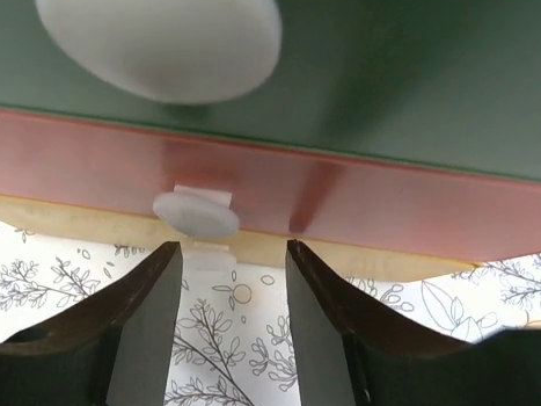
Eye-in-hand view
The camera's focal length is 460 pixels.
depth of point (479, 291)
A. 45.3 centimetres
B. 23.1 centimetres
B. 23.1 centimetres

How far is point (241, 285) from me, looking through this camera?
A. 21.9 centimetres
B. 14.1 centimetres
A. 21.9 centimetres

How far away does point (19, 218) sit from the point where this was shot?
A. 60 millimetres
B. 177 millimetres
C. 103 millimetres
B. 177 millimetres

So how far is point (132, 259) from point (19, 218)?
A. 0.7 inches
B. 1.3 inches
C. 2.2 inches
C. 2.2 inches

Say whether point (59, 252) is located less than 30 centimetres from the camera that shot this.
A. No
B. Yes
B. Yes

